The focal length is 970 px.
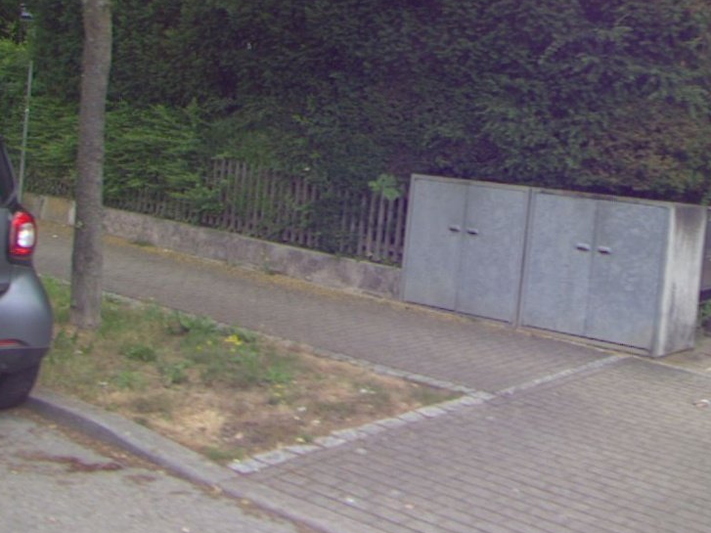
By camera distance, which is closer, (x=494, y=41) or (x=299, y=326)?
(x=299, y=326)

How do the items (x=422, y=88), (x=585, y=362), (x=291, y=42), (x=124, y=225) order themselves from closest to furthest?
1. (x=585, y=362)
2. (x=422, y=88)
3. (x=291, y=42)
4. (x=124, y=225)

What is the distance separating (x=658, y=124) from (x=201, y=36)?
5259mm

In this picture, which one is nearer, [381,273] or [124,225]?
[381,273]

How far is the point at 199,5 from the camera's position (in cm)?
1083

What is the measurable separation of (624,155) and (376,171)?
2.61 m

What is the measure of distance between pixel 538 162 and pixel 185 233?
184 inches

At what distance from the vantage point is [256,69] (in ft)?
35.0

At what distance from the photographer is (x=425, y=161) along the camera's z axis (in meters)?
9.54

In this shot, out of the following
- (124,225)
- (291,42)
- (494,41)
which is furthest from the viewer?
(124,225)

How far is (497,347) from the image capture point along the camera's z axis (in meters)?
7.90

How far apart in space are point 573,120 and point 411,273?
2.14m

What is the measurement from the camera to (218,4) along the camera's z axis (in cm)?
1053

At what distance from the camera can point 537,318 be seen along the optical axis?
856 centimetres

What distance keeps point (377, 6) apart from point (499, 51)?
136 cm

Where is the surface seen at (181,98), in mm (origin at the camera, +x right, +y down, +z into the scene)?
(-2005, -1920, 11775)

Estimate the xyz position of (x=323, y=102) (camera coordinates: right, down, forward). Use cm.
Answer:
(-33, -168, 1037)

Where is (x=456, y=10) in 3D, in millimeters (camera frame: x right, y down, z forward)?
(932, -2286, 8819)

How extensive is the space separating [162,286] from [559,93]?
4.12 meters

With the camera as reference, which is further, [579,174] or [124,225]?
[124,225]

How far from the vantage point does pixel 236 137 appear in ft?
37.1

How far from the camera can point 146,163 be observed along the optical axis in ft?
39.9

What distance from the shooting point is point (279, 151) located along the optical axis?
10666 mm
